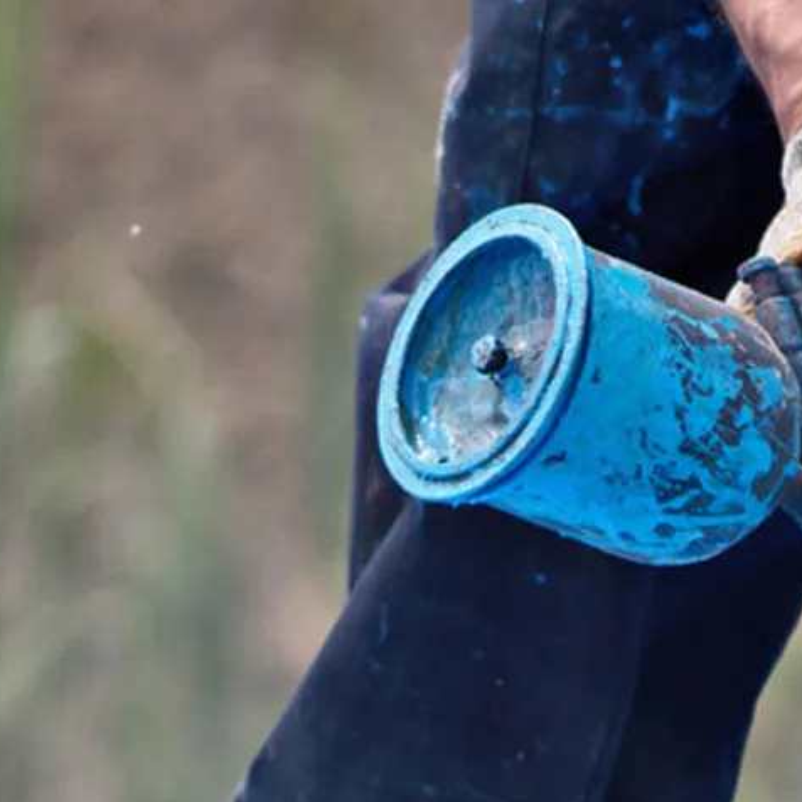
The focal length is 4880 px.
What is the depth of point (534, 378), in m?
1.769
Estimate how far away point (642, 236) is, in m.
2.268
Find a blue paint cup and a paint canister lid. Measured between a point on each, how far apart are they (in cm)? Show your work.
Blue paint cup: pixel (587, 396), depth ≈ 175.3 cm
Paint canister lid: pixel (484, 354), depth ≈ 179.5 cm
Offset in the image plane ≈ 4.3 cm
Depth offset = 179.5 - 175.3 = 4.2 cm
Straight-line distance = sqrt(offset in the image plane^2 + depth offset^2) = sqrt(4.3^2 + 4.2^2) = 6.0 cm
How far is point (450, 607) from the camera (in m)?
2.288
